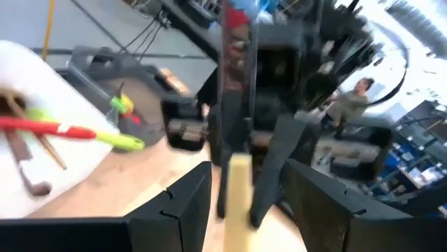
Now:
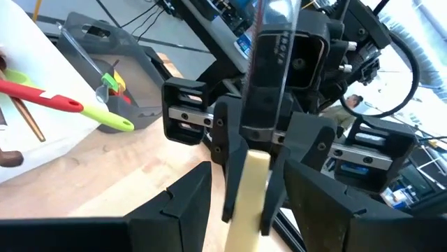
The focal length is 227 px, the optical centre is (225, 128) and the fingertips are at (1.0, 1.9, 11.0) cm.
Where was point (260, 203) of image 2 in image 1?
[246, 203]
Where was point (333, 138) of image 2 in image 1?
[318, 136]
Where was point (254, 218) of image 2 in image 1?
[245, 217]
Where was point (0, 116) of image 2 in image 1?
[27, 151]
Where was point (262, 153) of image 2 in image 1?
[245, 156]
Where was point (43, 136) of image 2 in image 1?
[65, 165]
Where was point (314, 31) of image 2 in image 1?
[288, 40]
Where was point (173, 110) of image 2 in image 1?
[173, 123]
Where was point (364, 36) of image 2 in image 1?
[341, 34]
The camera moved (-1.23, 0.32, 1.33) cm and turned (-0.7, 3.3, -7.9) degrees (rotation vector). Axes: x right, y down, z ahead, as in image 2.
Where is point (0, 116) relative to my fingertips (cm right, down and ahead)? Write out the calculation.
Match in image 1: (27, 151)
Lens distortion: small
With the camera's turn undone = (27, 151) rotated by (0.7, -3.3, 7.9) degrees = (2, 120)
Shift in y = 120 - 116 = 4 px, too small to triangulate
Depth ≈ 19.1 cm
Right of the camera ≈ -19.2 cm
Down from the camera ≈ -1.0 cm
Offset = (right, down, depth) - fingertips = (-19.2, -1.0, 19.1) - (1.0, 1.9, 11.0) = (-20.2, -2.9, 8.1) cm
Would closing now pinch that exact spot? no
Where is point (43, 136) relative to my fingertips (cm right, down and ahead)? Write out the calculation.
Match in image 1: (65, 165)
Lens distortion: small
With the camera's turn undone = (65, 165) rotated by (0.7, -3.3, 7.9) degrees = (41, 140)
Shift in y = 140 - 136 = 4 px, too small to triangulate
Depth ≈ 20.8 cm
Right of the camera ≈ -16.9 cm
Down from the camera ≈ 0.8 cm
Offset = (right, down, depth) - fingertips = (-16.9, 0.8, 20.8) - (1.0, 1.9, 11.0) = (-17.9, -1.1, 9.8) cm
Would closing now pinch that exact spot? no
